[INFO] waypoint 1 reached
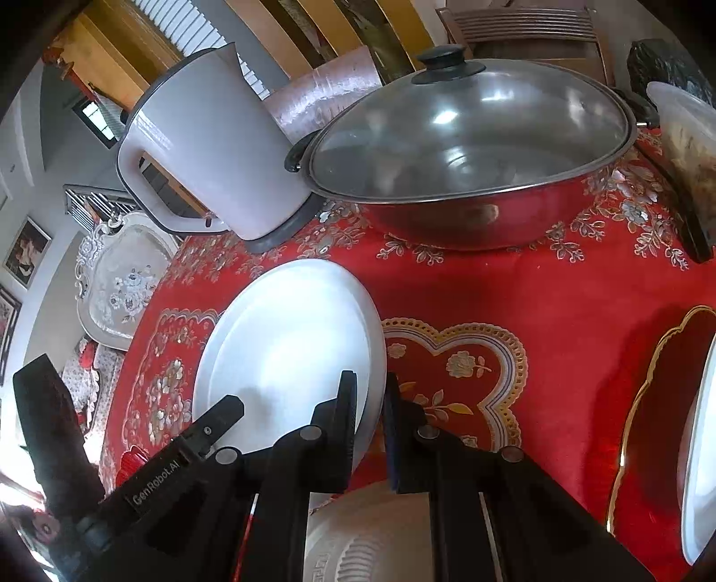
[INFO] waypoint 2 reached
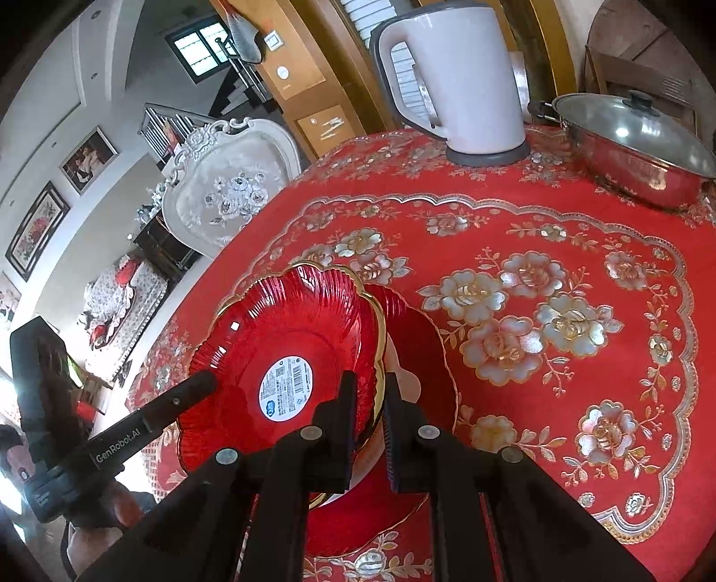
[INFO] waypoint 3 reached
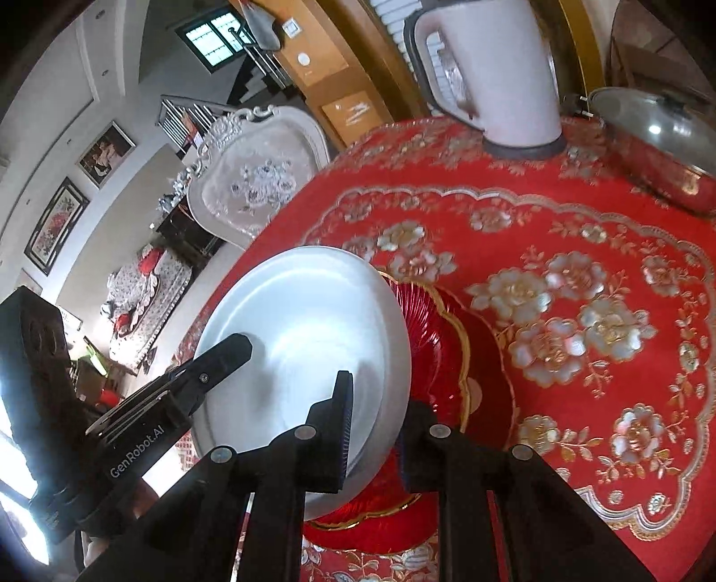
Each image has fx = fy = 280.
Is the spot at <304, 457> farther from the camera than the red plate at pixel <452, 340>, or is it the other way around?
red plate at pixel <452, 340>
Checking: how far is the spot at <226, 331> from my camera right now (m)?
0.150
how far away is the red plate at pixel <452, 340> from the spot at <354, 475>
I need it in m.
0.083
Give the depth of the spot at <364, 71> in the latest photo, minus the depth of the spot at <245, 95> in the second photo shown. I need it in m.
-1.928
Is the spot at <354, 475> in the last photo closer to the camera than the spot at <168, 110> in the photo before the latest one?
yes
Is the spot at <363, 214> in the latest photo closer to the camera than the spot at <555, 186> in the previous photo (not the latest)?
no
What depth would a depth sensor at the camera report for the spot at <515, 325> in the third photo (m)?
0.199
